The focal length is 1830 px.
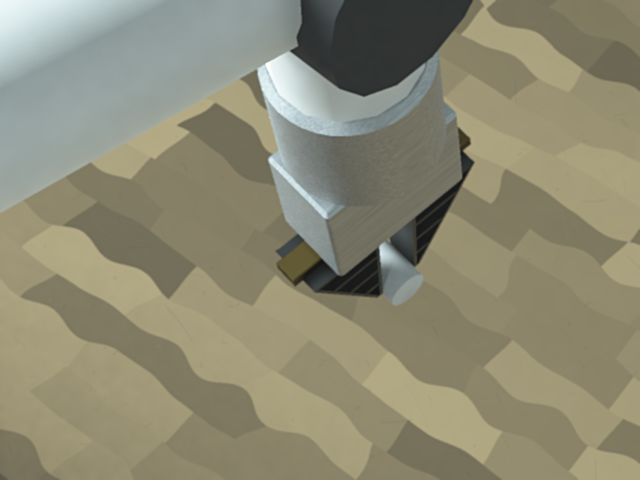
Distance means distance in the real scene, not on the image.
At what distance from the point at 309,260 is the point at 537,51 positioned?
1.59 metres

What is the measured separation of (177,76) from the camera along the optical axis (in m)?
0.50

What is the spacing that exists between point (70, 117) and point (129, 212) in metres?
1.66

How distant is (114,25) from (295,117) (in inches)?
5.25

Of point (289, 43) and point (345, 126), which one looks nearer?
point (289, 43)

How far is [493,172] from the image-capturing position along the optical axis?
2153 mm

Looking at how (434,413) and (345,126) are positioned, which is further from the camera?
(434,413)

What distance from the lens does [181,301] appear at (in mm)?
2064

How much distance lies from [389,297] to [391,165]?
0.467 feet

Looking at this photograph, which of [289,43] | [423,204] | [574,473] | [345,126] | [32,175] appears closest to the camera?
[32,175]

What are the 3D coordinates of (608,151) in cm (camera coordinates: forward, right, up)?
(216.5, 34.0, 10.4)

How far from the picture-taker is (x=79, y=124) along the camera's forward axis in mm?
486

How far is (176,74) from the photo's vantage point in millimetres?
503

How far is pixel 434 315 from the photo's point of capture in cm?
204.0

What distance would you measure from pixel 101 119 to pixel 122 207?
166.1cm

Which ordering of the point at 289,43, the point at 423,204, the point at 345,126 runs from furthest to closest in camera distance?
the point at 423,204
the point at 345,126
the point at 289,43

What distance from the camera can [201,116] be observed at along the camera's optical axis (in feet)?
7.28

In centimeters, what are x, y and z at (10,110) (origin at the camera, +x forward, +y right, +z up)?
(47.2, -8.0, 3.3)

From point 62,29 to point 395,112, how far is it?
0.16 m

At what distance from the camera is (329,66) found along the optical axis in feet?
1.74

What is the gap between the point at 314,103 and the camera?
60.2cm

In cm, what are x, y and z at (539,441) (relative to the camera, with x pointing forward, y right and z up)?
(194.3, 23.3, -21.3)

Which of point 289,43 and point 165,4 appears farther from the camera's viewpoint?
point 289,43
